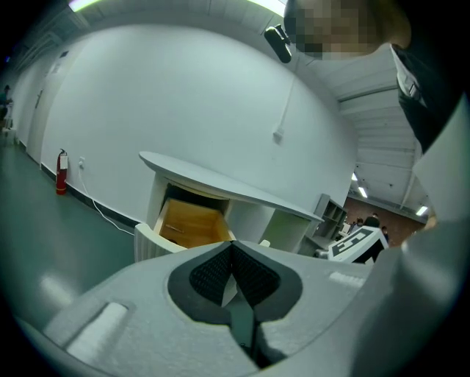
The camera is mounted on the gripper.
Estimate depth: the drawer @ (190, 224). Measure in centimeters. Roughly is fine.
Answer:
43 centimeters
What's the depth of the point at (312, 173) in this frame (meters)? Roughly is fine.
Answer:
1.15 meters
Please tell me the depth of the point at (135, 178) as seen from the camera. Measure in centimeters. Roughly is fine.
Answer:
71 centimeters
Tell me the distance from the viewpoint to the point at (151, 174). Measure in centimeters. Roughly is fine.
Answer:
74 centimeters
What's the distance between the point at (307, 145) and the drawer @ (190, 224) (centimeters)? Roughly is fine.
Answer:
132 centimeters
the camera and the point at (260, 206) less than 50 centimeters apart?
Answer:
no
